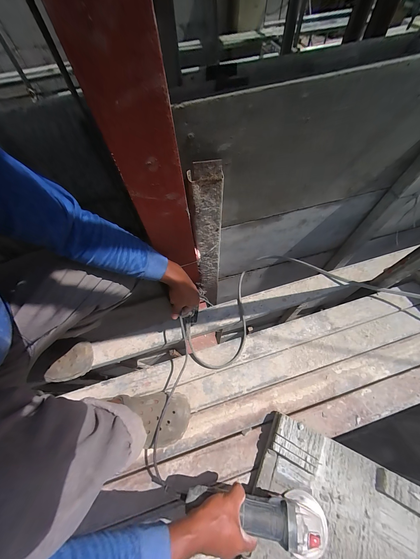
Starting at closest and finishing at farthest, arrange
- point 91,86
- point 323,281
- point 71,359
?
point 91,86
point 71,359
point 323,281

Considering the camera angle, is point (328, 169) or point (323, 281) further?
point (323, 281)

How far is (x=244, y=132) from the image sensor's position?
0.440m

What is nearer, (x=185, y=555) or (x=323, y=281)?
(x=185, y=555)

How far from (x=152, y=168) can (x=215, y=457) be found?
0.674 meters

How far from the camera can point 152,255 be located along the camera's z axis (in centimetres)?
47.8

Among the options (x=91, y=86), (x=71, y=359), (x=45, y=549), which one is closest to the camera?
(x=45, y=549)

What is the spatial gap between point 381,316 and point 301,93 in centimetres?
67.8

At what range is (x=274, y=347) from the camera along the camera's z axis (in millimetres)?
664

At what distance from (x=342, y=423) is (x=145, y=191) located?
73.8cm

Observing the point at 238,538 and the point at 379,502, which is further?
the point at 379,502

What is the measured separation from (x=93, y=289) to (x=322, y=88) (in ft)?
1.992

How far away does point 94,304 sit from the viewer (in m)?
0.481

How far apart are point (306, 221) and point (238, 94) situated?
0.508 meters

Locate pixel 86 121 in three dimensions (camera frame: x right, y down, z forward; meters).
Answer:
(-0.235, -0.302, 0.409)

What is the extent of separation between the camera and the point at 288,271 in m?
1.139

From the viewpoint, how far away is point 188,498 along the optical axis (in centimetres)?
42.3

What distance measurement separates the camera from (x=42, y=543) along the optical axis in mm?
161

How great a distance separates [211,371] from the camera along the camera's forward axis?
637 mm

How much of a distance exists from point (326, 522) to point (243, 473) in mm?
188

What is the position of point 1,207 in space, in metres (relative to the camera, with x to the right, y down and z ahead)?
(-0.264, -0.092, 0.272)

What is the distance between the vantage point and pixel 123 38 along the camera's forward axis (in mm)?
236

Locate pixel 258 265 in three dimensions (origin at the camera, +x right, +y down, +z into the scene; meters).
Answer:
(0.224, -0.065, 0.980)
